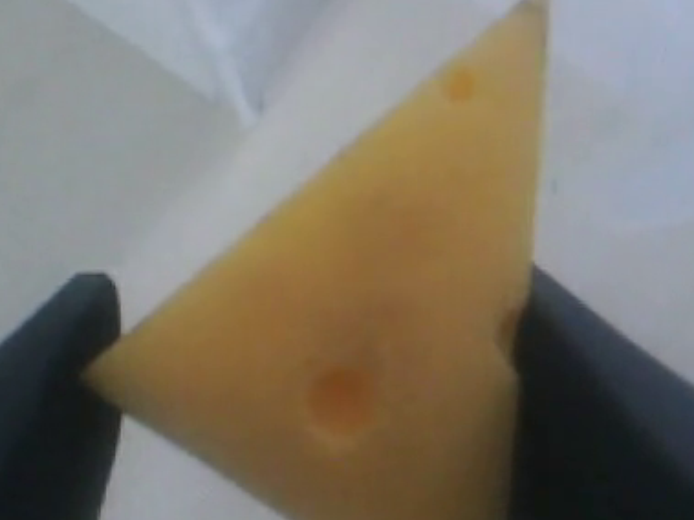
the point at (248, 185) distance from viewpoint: 0.38 metres
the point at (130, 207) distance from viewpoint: 0.38 metres
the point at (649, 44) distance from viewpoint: 0.37 metres
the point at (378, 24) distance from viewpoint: 0.38 metres
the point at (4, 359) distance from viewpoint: 0.10 metres
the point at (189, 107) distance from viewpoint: 0.39 metres
